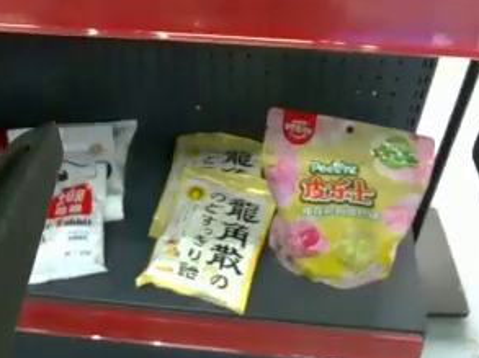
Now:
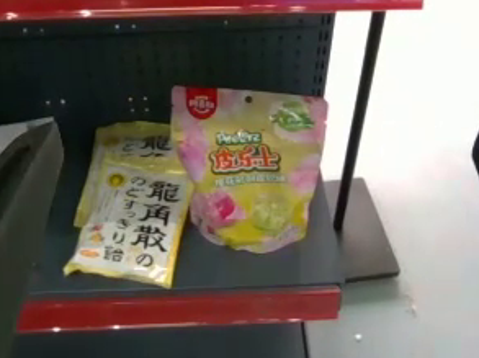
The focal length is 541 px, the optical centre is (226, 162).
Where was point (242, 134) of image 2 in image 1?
[338, 165]
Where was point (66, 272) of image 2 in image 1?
[138, 283]
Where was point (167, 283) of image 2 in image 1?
[240, 308]
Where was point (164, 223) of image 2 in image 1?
[241, 244]
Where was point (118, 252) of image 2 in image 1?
[193, 270]
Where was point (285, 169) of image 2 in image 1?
[379, 206]
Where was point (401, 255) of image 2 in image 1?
[471, 296]
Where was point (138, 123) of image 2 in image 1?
[220, 135]
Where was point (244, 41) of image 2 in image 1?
[341, 63]
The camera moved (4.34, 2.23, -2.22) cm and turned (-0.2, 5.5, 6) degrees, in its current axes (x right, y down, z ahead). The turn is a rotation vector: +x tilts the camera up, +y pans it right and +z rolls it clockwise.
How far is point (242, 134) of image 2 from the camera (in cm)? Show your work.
Same point in image 1: (338, 165)
Lens distortion: small
Without the rotation = (338, 165) rotated by (0.2, -5.5, -6) degrees = (284, 154)
Disparity in x = 284 − 242 = 42 px
Pixels from centre = 284 − 226 = 58 px
Depth = (focal length × move right − pixels from centre × move ahead) / disparity = (541 × 4.34 − 58 × (-2.22)) / 42 = (2347.94 − (-128.76)) / 42 = 2476.7 / 42 = 59.0 cm
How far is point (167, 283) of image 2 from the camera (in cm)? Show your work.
Same point in image 1: (240, 308)
Lens distortion: small
Without the rotation = (240, 308) rotated by (0.2, -5.5, -6) degrees = (203, 307)
Disparity in x = 203 − 167 = 36 px
Pixels from centre = 203 − 226 = -23 px
Depth = (focal length × move right − pixels from centre × move ahead) / disparity = (541 × 4.34 − (-23) × (-2.22)) / 36 = (2347.94 − 51.06) / 36 = 2296.88 / 36 = 63.8 cm
